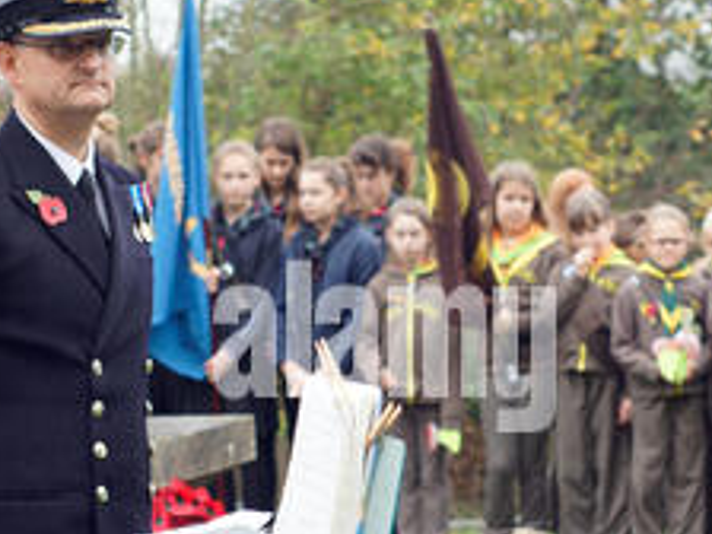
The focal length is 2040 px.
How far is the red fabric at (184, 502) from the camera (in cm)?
659.4
